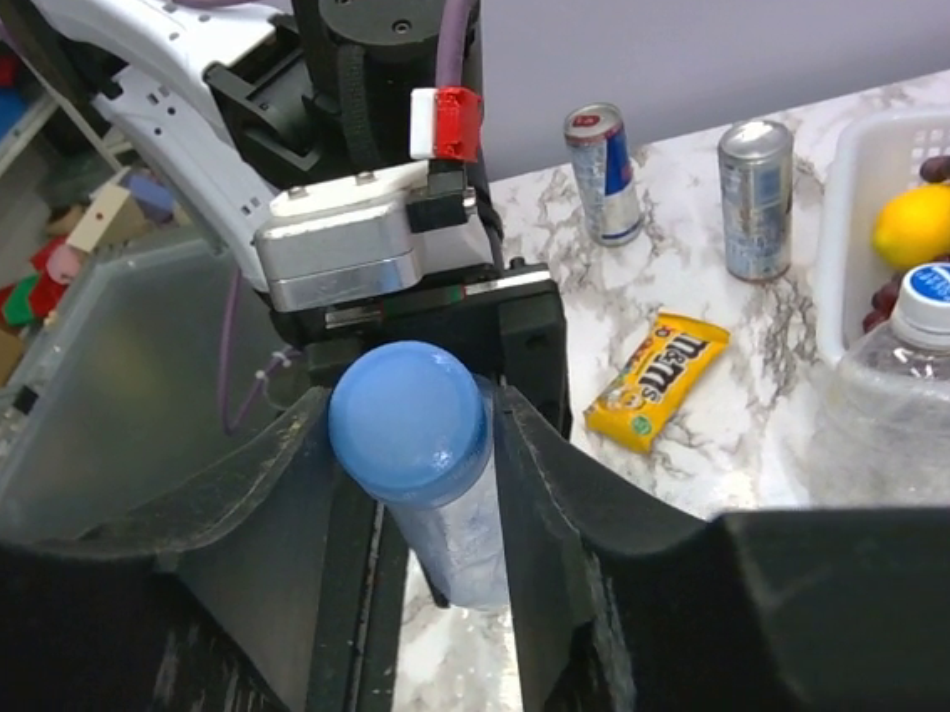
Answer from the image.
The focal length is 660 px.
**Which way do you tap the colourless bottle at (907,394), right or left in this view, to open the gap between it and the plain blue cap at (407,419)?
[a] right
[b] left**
[a] right

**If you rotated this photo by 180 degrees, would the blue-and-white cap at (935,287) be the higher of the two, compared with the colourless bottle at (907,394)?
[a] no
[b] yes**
[a] no

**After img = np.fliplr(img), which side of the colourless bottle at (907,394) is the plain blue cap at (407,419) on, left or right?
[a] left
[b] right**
[b] right

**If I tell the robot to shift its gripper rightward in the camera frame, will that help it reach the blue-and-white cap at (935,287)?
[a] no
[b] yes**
[b] yes

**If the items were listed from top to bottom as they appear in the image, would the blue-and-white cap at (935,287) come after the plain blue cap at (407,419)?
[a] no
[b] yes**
[a] no

